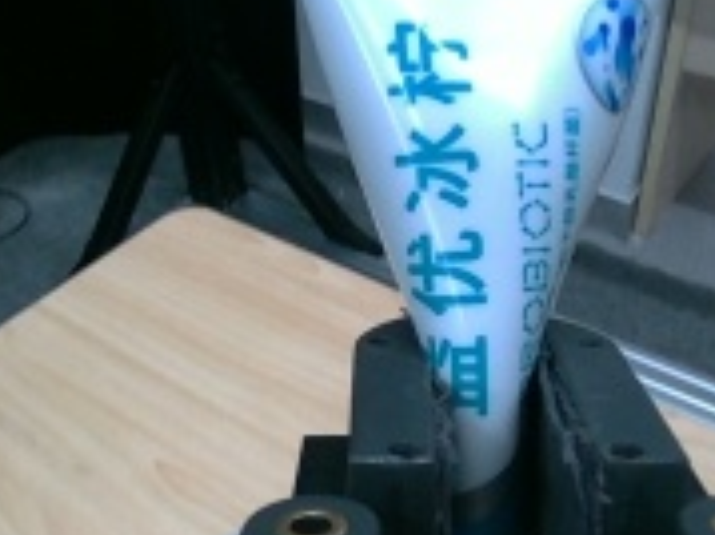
Is a white tube visible? Format: JSON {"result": true}
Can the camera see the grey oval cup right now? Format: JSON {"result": false}
